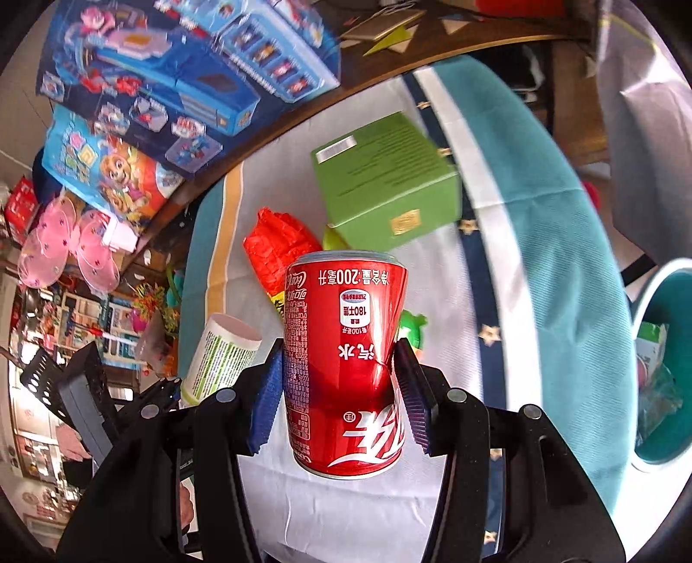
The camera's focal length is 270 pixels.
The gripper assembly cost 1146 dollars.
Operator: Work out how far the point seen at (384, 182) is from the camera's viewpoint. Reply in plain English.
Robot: 17.9 cm from the camera.
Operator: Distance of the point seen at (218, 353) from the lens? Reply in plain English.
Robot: Approximately 18.5 cm.
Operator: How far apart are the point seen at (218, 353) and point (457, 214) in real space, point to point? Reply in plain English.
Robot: About 22.4 cm.
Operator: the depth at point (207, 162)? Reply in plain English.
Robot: 48.0 cm or so.
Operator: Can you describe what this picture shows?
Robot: A black gripper holds a red soda can upside down over a cloth-covered table with a green box, a red packet and a white container on it, in a cluttered room.
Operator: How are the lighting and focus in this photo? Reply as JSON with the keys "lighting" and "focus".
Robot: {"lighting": "bright", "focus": "mostly sharp"}
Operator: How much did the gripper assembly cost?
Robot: 1146 dollars
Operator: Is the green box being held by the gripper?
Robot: No, the green box is resting on the table.
